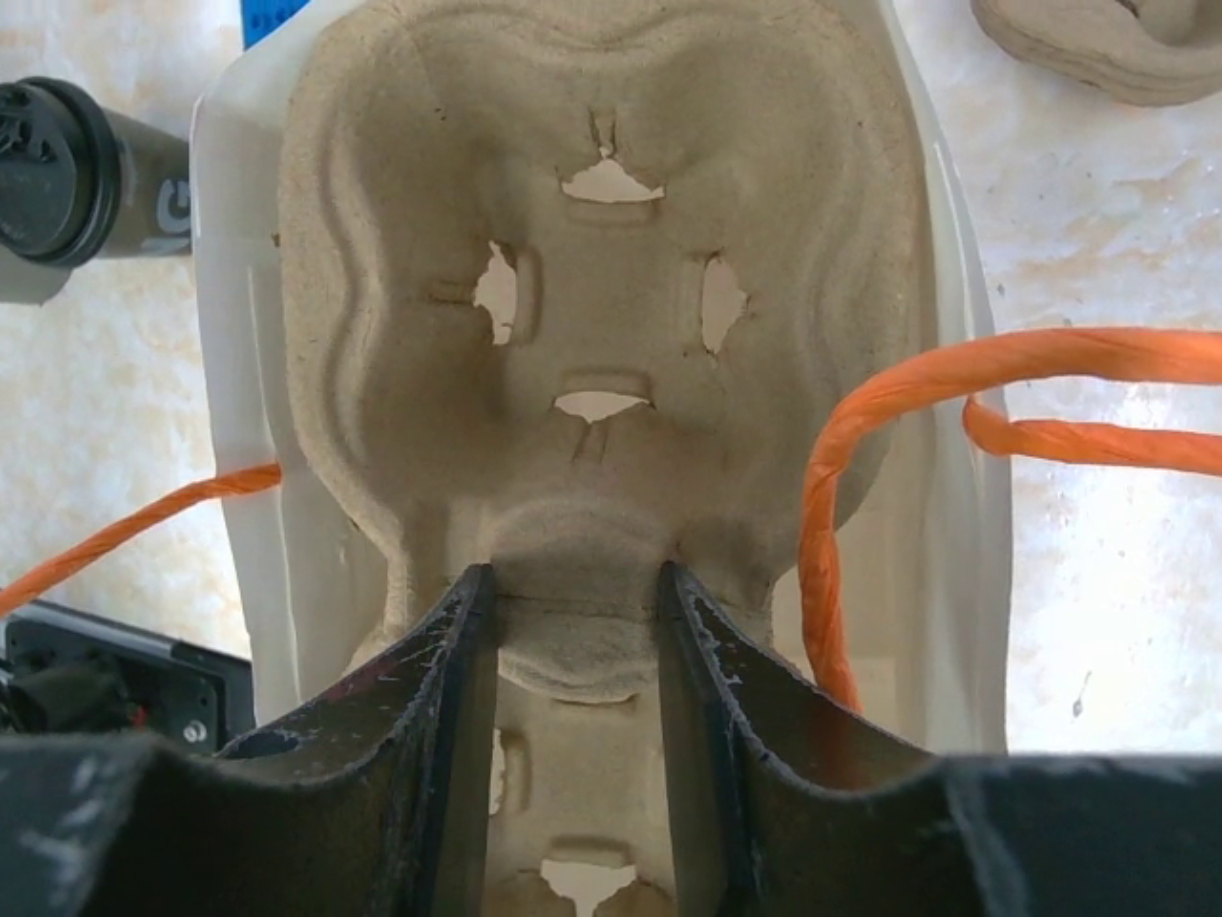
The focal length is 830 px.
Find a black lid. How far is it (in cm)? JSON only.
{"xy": [41, 144], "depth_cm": 38.8}
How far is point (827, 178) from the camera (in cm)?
13.1
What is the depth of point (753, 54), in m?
0.127
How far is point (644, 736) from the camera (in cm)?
17.1
